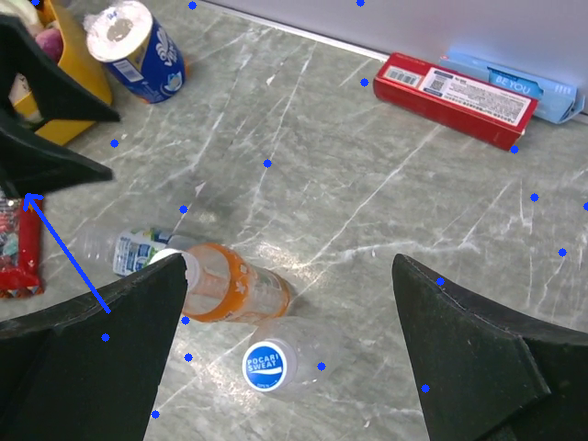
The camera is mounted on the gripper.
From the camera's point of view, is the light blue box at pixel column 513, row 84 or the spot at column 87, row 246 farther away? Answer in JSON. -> {"answer": "spot at column 87, row 246"}
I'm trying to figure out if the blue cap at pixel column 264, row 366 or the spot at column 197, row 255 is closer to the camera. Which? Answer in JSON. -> {"answer": "blue cap at pixel column 264, row 366"}
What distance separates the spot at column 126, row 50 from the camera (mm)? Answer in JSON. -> {"answer_mm": 493}
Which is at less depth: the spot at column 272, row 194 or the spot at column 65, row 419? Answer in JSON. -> {"answer": "spot at column 65, row 419"}
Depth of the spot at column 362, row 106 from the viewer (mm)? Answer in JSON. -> {"answer_mm": 501}
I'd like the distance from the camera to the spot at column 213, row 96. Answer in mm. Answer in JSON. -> {"answer_mm": 565}
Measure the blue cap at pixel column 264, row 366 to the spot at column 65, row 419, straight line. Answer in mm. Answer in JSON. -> {"answer_mm": 154}
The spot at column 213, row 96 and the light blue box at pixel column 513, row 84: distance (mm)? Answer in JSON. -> {"answer_mm": 418}
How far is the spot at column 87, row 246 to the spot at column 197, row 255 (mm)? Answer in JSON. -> {"answer_mm": 364}
